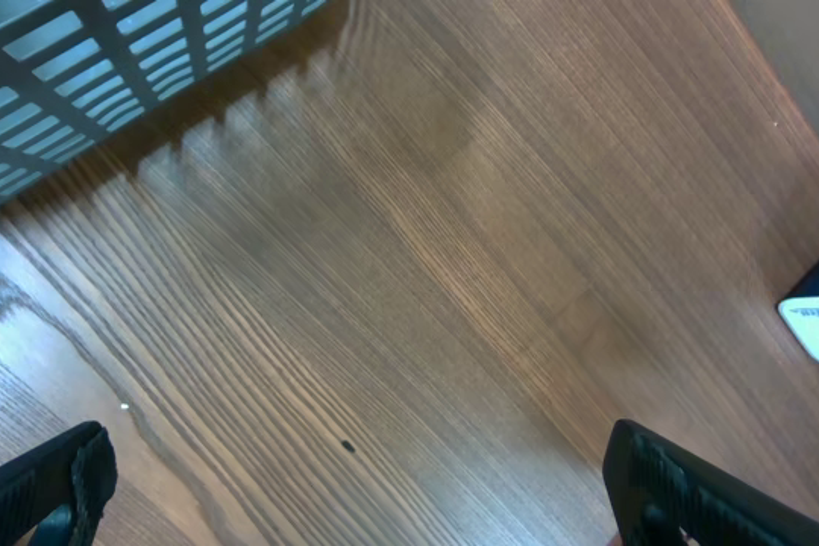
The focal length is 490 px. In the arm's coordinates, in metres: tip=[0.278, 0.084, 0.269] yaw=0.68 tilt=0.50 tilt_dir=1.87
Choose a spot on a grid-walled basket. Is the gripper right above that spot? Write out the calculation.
Grid-walled basket: pixel (14, 78)
Where the gripper would land: (283, 320)
Gap right in the picture ≈ -0.109 m
Gap up in the picture ≈ 0.106 m
Picture right, in the arm's axes = (cos(yaw), sin(yaw)) = (cos(0.68), sin(0.68)) = (0.778, 0.629)
Picture up, in the arm's axes = (-sin(yaw), cos(yaw)) = (-0.629, 0.778)
Move = gap right × picture right + gap up × picture up = -0.109 × (0.778, 0.629) + 0.106 × (-0.629, 0.778) = (-0.151, 0.014) m
Target = tip + move = (0.278, 0.084) + (-0.151, 0.014) = (0.127, 0.098) m
Length of the move = √((-0.151)² + 0.014²) = 0.152 m
Lined up (within 0.02 m)? 0.152 ≥ 0.02, so no
